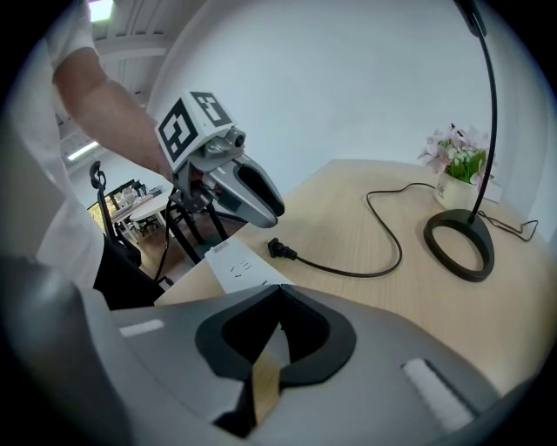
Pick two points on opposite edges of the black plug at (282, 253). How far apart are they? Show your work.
Actual size ~ 4.3 cm
Endpoints: (268, 243), (292, 260)
Apparent size = sqrt((292 - 268)**2 + (260 - 243)**2) = 29 px
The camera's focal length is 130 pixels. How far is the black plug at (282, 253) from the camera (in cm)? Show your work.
Distance = focal length * actual size / apparent size = 130 * 4.3 / 29 = 19.3 cm
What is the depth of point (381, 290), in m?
0.116
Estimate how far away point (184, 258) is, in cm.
145.2
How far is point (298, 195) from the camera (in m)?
0.371
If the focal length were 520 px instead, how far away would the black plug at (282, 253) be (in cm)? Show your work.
Distance = focal length * actual size / apparent size = 520 * 4.3 / 29 = 77.1 cm
